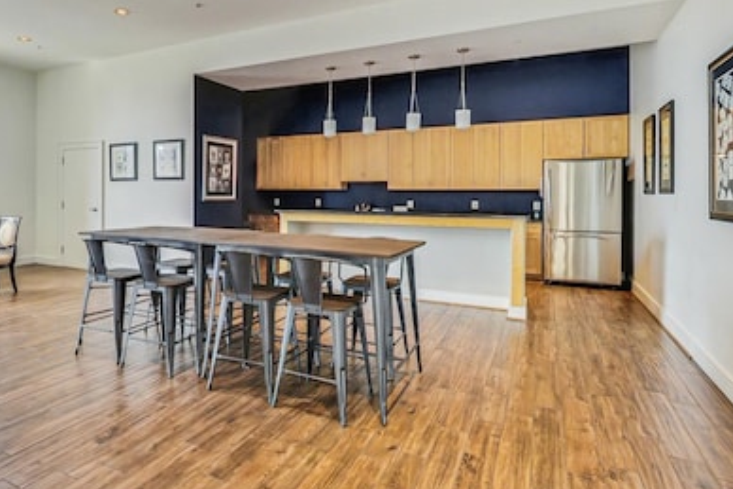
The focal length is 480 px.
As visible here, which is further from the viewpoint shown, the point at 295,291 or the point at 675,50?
the point at 675,50

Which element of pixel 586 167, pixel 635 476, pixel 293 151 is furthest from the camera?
pixel 293 151

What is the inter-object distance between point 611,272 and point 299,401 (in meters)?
4.87

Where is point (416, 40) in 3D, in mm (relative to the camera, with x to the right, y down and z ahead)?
(466, -2045, 4651)

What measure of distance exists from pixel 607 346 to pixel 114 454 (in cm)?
362

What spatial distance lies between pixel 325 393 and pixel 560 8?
3644mm

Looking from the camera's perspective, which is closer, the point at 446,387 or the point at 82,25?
the point at 446,387

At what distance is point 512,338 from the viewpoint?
14.0ft

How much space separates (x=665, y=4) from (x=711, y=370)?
2.73 meters

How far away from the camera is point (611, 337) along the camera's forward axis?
14.6 ft

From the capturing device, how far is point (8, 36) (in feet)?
16.9

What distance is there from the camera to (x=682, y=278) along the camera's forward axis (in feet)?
13.9

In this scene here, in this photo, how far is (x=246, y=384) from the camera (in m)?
3.09

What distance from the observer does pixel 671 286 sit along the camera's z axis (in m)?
4.57

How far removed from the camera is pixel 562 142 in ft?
21.8

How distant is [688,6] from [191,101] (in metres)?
5.09

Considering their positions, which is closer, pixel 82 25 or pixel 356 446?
pixel 356 446

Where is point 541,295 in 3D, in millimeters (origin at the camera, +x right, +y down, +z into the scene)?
(1964, 545, 6050)

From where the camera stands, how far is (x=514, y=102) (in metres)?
6.94

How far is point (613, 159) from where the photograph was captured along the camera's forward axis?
6.27 meters

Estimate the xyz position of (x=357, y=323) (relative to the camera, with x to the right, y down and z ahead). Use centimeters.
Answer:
(-9, 49, 314)

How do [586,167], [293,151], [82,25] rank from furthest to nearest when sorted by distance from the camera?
[293,151]
[586,167]
[82,25]

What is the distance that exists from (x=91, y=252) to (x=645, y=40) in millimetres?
5332
